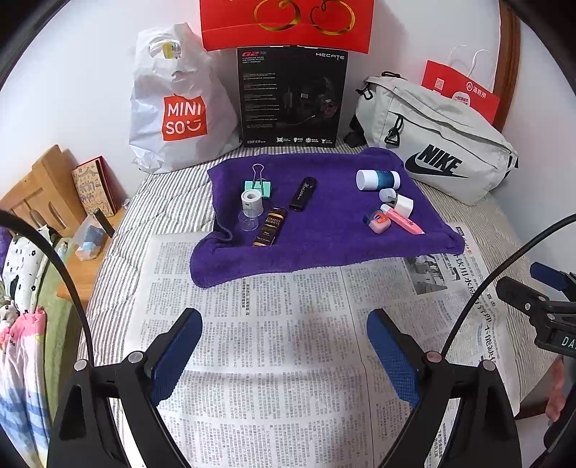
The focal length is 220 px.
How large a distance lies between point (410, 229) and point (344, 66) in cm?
33.0

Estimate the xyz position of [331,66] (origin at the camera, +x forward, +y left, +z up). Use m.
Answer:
(0.304, -0.087, 0.348)

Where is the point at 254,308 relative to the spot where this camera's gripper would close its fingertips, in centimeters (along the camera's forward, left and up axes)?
(10.8, 3.3, -3.0)

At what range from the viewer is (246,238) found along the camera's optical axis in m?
0.292

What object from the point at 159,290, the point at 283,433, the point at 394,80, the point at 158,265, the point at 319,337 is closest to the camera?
the point at 283,433

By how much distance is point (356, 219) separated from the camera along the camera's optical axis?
31.6 cm

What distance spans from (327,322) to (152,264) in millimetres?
241

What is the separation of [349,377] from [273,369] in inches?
3.00

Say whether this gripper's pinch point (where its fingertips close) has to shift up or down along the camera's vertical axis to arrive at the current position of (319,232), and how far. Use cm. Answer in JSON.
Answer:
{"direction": "up", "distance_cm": 5.9}

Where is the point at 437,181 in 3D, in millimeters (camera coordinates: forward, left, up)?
(365, -317, 142)

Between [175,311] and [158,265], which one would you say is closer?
[175,311]

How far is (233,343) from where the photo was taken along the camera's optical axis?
0.212 metres

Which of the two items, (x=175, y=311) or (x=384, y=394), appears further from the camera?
(x=175, y=311)

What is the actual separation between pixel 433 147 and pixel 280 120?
1.037ft

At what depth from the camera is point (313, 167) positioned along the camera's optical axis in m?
0.377

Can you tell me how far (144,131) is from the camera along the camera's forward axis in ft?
1.048

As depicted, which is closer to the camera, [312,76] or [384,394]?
[384,394]

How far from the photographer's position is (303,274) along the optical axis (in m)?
0.267

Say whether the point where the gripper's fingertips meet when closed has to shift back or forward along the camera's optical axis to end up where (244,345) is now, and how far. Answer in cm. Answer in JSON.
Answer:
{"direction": "forward", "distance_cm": 8.1}

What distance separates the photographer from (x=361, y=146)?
0.477 m

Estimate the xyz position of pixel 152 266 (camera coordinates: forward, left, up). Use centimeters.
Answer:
(26.6, 18.2, -2.3)

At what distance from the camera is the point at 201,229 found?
310 mm

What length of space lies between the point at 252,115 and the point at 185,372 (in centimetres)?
45.2

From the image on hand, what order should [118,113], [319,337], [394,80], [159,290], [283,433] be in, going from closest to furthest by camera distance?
[283,433] < [319,337] < [159,290] < [394,80] < [118,113]

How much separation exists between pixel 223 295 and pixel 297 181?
228 millimetres

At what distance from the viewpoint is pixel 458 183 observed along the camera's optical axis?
339 mm

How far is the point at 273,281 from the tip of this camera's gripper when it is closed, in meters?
0.131
